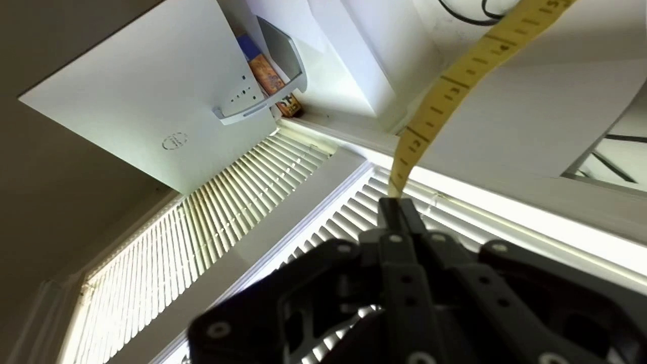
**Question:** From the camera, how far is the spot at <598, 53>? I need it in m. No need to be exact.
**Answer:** 0.53 m.

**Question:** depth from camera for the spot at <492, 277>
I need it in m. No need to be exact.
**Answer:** 0.10 m.

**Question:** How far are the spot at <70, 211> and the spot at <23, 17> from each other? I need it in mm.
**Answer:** 728 mm.

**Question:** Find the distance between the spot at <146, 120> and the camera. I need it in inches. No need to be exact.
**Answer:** 30 in.

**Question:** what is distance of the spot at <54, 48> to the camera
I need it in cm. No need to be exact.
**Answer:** 135 cm.

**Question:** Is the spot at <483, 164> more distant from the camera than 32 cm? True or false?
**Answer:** True.

